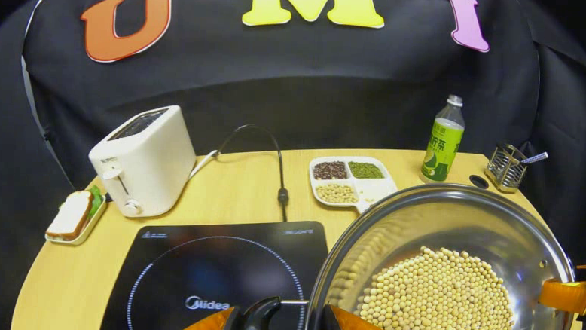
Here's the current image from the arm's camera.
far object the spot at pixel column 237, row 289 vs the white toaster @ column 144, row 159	the white toaster @ column 144, row 159
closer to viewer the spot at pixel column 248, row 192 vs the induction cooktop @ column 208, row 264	the induction cooktop @ column 208, row 264
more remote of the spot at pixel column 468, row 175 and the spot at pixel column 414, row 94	the spot at pixel column 414, row 94
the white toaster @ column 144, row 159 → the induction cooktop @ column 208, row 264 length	0.201 m
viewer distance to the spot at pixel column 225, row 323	0.100 m
